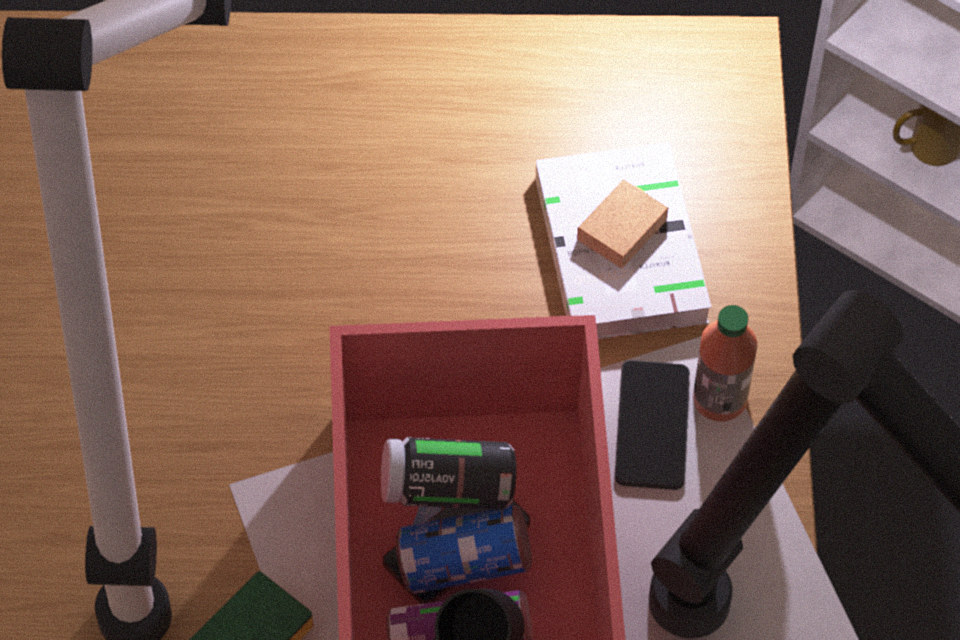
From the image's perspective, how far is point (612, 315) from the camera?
280.4cm

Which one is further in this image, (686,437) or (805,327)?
(805,327)

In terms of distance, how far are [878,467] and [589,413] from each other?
1202mm

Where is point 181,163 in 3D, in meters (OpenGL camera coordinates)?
(-0.325, 0.170, -2.941)

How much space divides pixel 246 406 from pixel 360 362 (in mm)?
170

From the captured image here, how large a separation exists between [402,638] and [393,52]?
764 millimetres

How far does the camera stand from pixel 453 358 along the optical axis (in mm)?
2673

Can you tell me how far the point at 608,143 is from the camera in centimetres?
296.1

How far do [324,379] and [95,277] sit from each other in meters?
0.61

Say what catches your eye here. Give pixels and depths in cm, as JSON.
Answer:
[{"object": "phone", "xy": [652, 425], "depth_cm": 276.0}, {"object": "can", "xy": [463, 549], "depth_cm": 259.4}]

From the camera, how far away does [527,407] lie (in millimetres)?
2762

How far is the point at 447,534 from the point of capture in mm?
2602

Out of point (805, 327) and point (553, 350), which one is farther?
point (805, 327)

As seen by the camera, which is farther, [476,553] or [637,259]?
[637,259]

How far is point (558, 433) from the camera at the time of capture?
2760 millimetres

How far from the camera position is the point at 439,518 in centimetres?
269.6

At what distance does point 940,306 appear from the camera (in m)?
3.86

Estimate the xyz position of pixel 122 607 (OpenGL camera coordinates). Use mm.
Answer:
(-342, -275, -2581)
